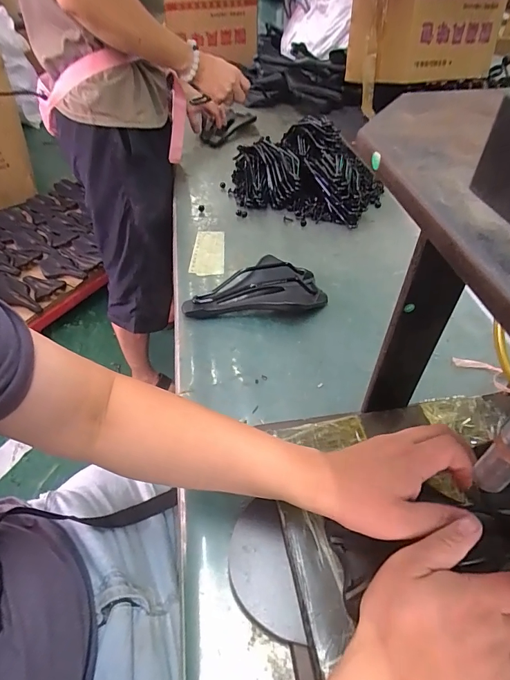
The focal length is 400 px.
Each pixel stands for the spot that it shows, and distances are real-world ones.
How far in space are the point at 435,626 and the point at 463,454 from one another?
0.137 meters

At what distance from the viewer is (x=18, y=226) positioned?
6.180ft

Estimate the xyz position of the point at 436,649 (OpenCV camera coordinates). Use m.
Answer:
(0.122, 0.208, 0.267)

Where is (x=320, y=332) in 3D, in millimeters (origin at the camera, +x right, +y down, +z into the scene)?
(101, -11, 615)

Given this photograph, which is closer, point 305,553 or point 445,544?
point 445,544

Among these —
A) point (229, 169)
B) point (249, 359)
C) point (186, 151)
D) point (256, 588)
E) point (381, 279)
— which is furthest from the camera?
point (186, 151)

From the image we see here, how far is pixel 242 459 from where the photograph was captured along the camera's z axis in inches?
14.25

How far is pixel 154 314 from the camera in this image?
1095 mm

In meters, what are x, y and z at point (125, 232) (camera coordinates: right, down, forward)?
(-0.307, -0.255, 0.942)

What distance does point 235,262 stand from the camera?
0.780 metres

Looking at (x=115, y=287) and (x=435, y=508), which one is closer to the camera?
(x=435, y=508)

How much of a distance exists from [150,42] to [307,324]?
1.923 feet

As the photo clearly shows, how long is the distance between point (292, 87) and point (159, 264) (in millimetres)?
774

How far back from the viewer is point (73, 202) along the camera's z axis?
6.481 feet

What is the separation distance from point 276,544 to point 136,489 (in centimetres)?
25.9

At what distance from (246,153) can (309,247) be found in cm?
34.0

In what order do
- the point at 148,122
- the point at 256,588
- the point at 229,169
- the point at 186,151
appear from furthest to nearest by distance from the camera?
the point at 186,151 → the point at 229,169 → the point at 148,122 → the point at 256,588

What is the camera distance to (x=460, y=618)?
0.273 m

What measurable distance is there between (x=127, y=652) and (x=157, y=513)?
0.549 ft

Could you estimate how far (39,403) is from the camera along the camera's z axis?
33.9 centimetres

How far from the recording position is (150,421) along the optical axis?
1.211 ft

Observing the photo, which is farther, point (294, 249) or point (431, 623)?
point (294, 249)

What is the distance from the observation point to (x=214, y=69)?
2.692 feet
